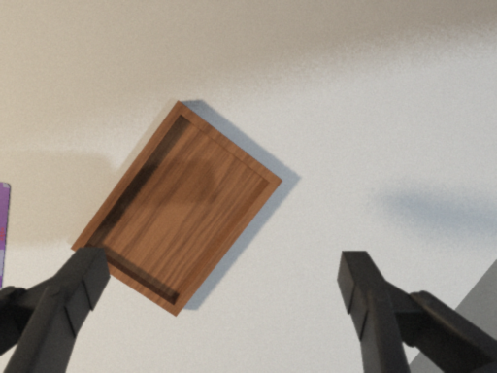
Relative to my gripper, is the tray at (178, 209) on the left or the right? left
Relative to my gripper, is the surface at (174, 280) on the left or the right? left
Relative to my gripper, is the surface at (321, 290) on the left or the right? right
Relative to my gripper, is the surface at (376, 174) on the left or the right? right
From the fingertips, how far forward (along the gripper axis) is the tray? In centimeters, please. 11.4
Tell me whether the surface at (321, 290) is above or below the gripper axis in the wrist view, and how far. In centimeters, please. down: 11.6
